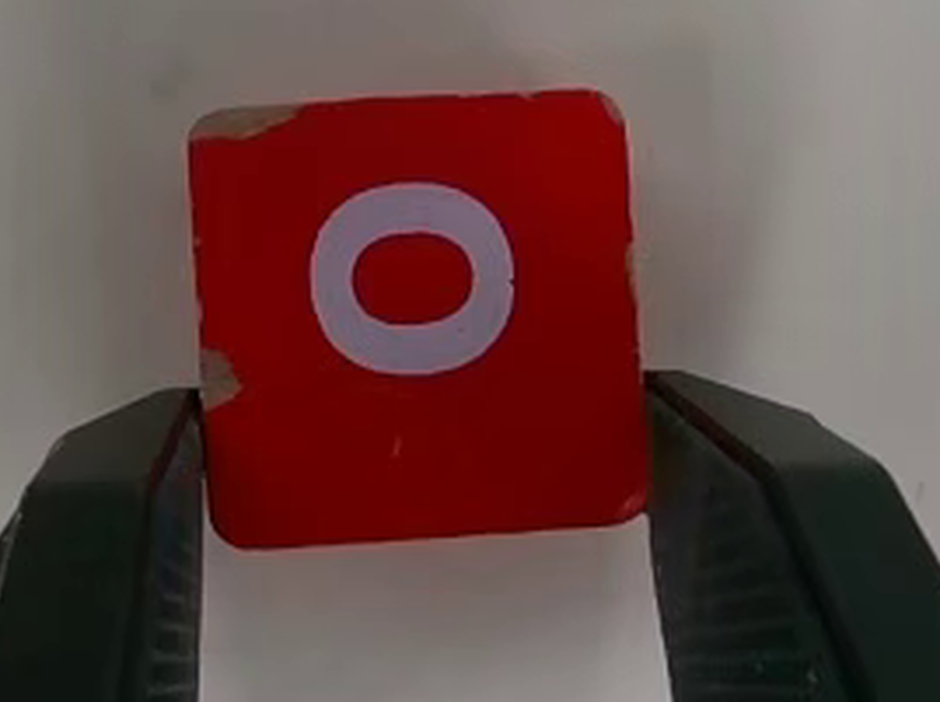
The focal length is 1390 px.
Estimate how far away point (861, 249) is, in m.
0.112
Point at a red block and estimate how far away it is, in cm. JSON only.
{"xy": [417, 295], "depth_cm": 9.6}
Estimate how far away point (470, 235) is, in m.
0.097
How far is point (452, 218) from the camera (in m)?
0.097
